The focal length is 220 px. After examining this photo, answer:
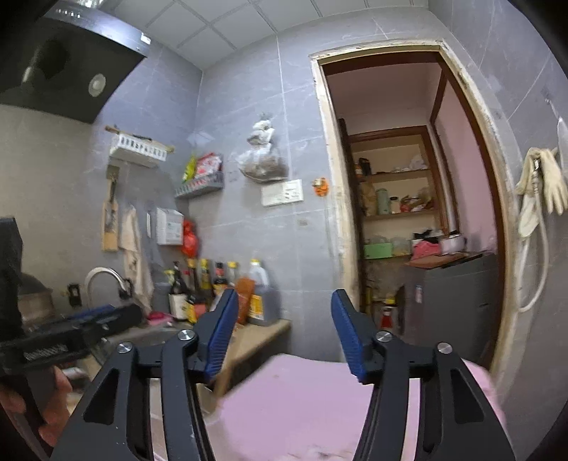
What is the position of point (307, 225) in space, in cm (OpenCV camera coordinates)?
(9.6, -4.4, 81.3)

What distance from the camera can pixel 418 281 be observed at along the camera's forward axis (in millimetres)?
1026

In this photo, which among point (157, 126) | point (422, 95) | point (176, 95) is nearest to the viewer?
point (157, 126)

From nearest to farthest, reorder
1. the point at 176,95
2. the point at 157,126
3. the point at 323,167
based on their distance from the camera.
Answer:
the point at 323,167 < the point at 157,126 < the point at 176,95

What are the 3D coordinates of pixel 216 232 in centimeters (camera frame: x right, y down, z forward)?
(-30.8, -1.9, 99.8)

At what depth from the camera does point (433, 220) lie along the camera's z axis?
169.3 centimetres

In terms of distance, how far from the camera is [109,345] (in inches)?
18.85

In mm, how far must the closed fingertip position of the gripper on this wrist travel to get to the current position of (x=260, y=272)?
690

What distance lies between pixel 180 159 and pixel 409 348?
1227 mm

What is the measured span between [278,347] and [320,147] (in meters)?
0.835

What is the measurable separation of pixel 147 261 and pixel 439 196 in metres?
2.169

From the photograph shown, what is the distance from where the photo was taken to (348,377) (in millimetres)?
365

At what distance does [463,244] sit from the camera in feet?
3.516

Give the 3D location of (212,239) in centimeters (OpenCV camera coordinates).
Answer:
(-33.3, 1.5, 100.8)

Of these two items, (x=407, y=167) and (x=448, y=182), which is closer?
(x=448, y=182)

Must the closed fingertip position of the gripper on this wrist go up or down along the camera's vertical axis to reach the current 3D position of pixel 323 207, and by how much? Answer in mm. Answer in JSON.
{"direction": "up", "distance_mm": 143}

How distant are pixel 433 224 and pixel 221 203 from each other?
6.047 ft

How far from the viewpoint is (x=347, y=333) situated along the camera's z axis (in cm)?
9.4

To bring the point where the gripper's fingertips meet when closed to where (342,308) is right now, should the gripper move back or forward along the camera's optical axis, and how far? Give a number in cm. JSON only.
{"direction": "back", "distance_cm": 2.4}

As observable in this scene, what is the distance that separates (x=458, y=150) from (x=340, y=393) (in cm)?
167.0

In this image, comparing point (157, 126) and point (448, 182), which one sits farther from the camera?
point (448, 182)

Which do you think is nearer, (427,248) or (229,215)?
(229,215)

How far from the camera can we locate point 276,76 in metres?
0.898

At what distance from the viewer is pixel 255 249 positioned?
35.48 inches

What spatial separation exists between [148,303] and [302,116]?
3.308ft

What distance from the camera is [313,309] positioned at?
790 millimetres

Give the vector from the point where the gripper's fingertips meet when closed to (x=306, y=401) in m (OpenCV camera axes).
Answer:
(0.044, 0.258, 0.178)
